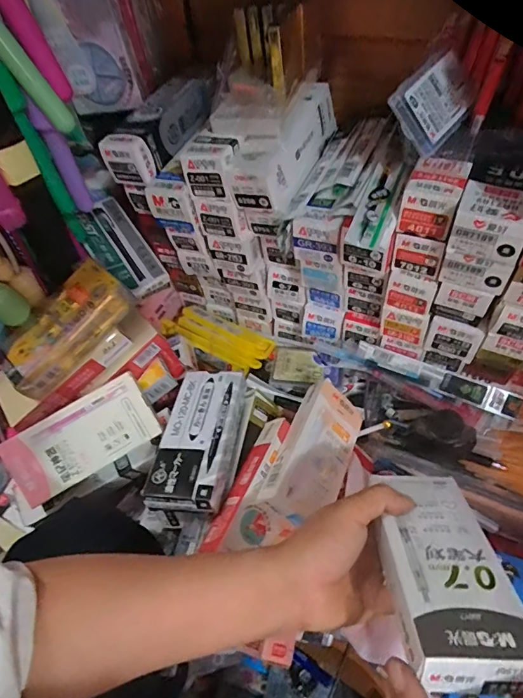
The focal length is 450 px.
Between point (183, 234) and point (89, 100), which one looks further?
point (89, 100)

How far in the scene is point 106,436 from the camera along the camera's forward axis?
447 mm

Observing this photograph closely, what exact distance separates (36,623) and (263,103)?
443mm

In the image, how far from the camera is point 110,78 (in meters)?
0.567

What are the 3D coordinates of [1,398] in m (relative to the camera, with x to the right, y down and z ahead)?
(-0.294, 0.056, 0.506)

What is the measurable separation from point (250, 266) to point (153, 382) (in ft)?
0.552

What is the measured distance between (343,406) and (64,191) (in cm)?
38.2

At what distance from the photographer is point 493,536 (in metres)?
0.460

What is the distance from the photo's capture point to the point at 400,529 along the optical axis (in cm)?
32.4

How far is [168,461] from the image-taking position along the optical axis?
41.8 centimetres

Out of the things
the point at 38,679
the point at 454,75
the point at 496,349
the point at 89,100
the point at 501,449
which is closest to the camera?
the point at 38,679

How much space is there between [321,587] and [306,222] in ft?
1.005

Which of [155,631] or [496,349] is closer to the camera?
[155,631]

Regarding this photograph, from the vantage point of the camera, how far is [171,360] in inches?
20.28

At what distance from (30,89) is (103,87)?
20.7 cm

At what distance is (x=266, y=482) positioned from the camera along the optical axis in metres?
0.414

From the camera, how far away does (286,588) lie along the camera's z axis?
0.968 feet

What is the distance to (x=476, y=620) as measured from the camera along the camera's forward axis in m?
0.263

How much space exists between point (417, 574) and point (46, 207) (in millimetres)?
481

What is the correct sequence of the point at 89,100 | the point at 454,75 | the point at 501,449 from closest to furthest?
the point at 454,75, the point at 501,449, the point at 89,100

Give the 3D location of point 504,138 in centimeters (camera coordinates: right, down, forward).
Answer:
(20.7, -17.9, 38.1)

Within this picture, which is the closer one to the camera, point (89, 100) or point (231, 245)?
point (231, 245)

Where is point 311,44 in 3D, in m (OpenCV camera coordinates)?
(0.053, -0.318, 0.469)
